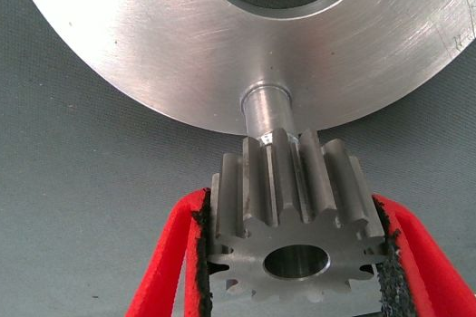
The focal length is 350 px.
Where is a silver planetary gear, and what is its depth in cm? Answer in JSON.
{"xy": [298, 222], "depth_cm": 7.1}
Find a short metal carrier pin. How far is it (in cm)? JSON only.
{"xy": [267, 108], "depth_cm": 10.2}
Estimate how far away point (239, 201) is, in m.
0.079
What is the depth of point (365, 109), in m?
0.121
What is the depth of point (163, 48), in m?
0.100
